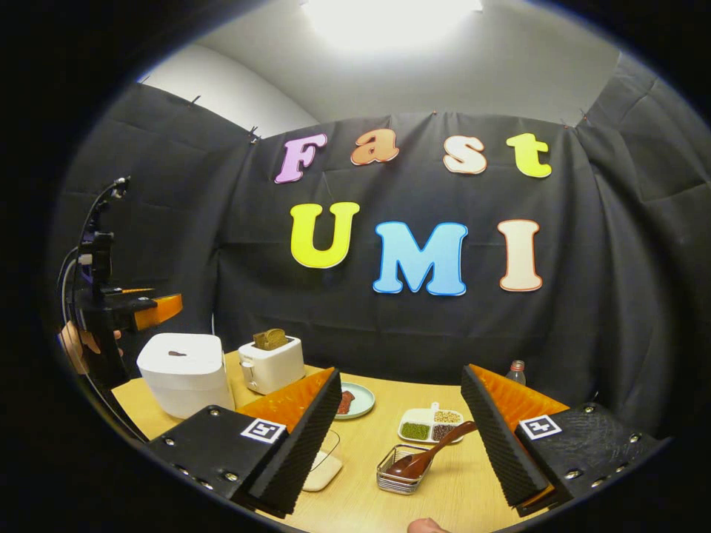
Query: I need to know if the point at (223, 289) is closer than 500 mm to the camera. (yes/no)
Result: No
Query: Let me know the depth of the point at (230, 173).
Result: 1216 mm
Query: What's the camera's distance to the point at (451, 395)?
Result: 584 mm
